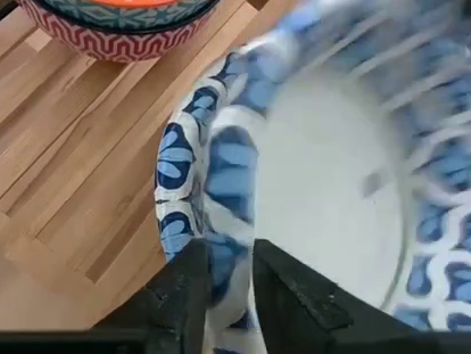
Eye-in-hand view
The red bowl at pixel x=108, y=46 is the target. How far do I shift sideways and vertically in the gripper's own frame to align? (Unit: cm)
left 5.1cm / up 6.0cm

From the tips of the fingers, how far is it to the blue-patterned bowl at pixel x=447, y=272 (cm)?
approximately 14.3cm

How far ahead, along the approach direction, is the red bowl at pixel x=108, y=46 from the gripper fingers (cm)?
approximately 8.7cm

